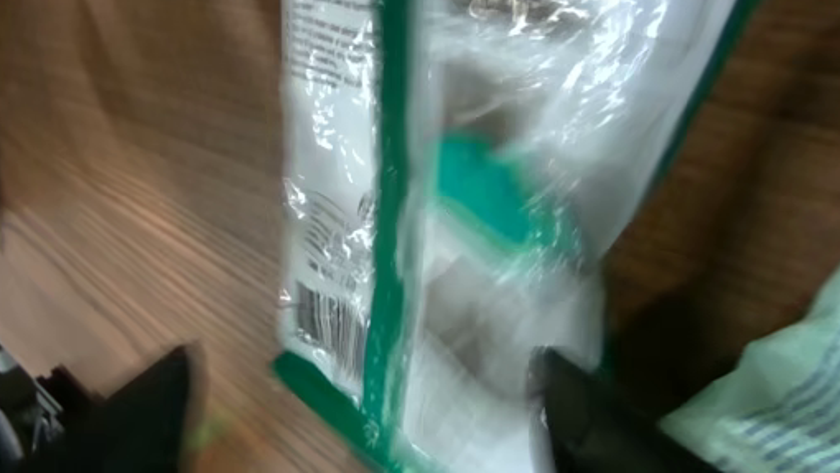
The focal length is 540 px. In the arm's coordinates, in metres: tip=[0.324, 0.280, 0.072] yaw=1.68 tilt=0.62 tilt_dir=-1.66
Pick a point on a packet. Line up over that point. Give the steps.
Packet: at (514, 12)
Going straight down, the gripper lands at: (528, 222)
Gap right in the image: about -0.003 m
Gap up in the image: about 0.061 m
Image right, in the arm's axes = (cos(yaw), sin(yaw)) = (cos(1.68), sin(1.68)) = (-0.109, 0.994)
Image up, in the arm's axes = (-sin(yaw), cos(yaw)) = (-0.994, -0.109)
Move = gap right * image right + gap up * image up = -0.003 * (-0.109, 0.994) + 0.061 * (-0.994, -0.109) = (-0.060, -0.010) m
Goal = tip + move = (0.324, 0.280) + (-0.060, -0.010) = (0.264, 0.270) m
Length of the move = sqrt((-0.060)^2 + (-0.010)^2) = 0.061 m
Lined up before the move (within 0.02 m)? 0.061 >= 0.02, so no
